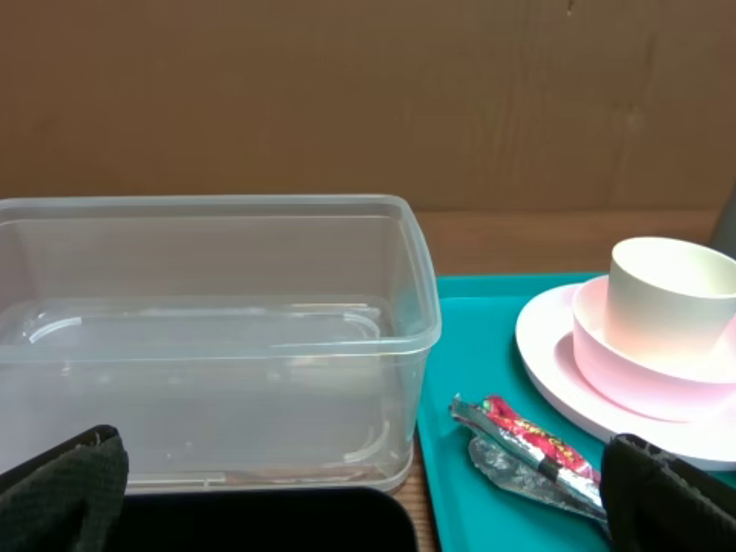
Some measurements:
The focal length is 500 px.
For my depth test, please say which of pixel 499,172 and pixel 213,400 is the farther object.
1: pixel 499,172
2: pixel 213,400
1
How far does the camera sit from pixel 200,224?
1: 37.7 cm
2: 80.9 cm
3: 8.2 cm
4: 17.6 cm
1
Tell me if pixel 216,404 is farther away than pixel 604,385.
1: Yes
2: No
2
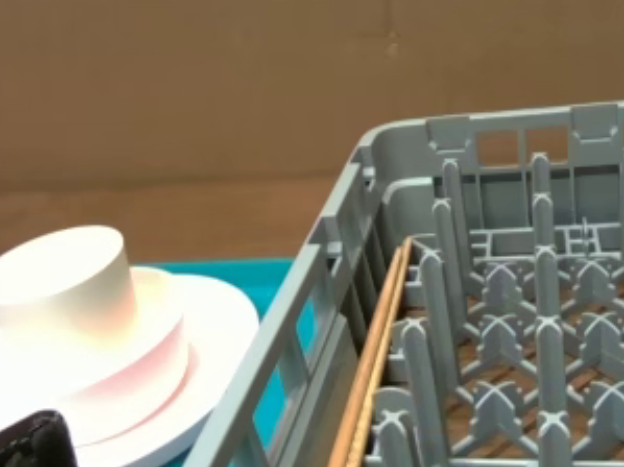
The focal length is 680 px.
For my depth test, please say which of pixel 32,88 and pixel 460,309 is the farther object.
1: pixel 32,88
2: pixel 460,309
1
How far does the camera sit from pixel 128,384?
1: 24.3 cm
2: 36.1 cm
2
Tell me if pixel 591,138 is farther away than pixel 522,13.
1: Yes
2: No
2
